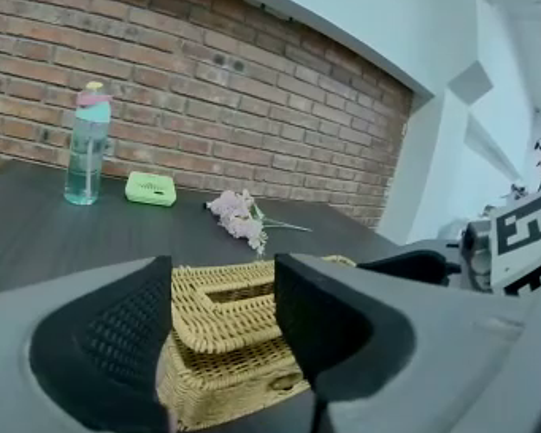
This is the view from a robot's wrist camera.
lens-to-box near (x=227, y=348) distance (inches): 7.6
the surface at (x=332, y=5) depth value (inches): 23.4
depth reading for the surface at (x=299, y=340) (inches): 4.4
